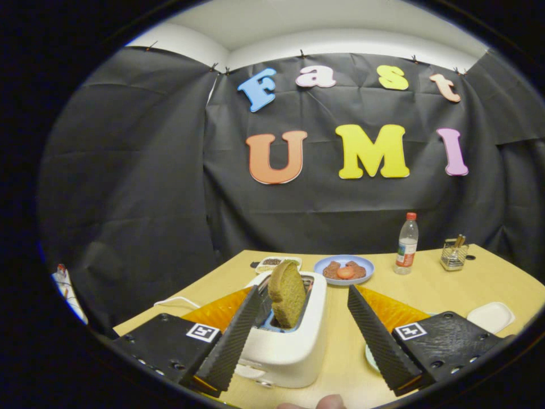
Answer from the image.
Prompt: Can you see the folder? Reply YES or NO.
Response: NO

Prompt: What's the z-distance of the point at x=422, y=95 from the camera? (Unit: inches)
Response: Roughly 23 inches from the viewpoint.

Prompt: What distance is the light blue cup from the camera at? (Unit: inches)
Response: I don't see the light blue cup anywhere in the frame.

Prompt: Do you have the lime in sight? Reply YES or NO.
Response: NO

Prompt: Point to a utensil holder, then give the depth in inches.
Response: x=453, y=254, 14 inches

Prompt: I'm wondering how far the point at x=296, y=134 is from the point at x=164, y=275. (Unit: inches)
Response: The distance is about 40 inches.

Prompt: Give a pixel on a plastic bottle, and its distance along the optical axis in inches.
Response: x=407, y=244, 17 inches

